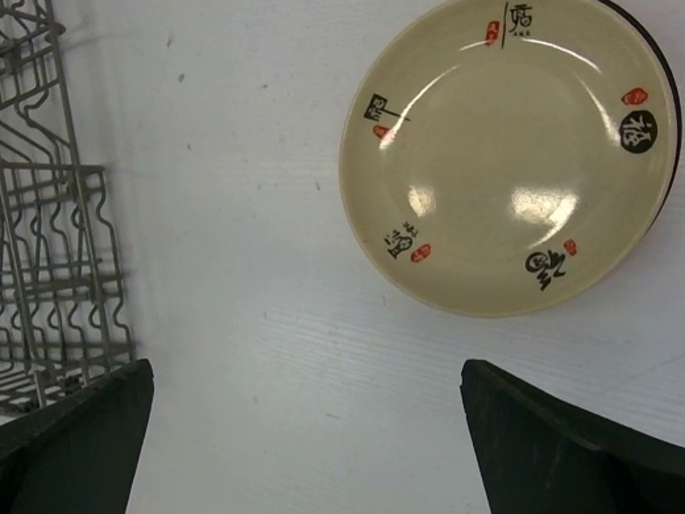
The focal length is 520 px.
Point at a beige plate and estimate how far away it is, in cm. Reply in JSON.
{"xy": [513, 127], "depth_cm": 24.6}
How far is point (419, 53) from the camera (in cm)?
25.6
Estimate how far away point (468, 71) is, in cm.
25.2
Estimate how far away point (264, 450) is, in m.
0.370
